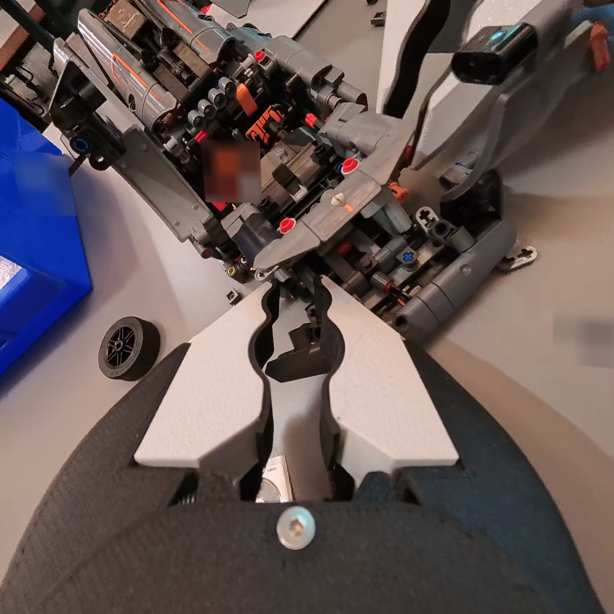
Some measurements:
What distance separates the surface at (118,271) from the camera?
I'd estimate 0.256 m.
How far is the loose black wheel at (129,348) from me, looking through this camera?
That's 0.198 m.
What depth does the camera see the surface at (541,351) at?
Estimated at 0.123 m.
I want to know how far the surface at (202,313) is from the camera.
Approximately 0.202 m.
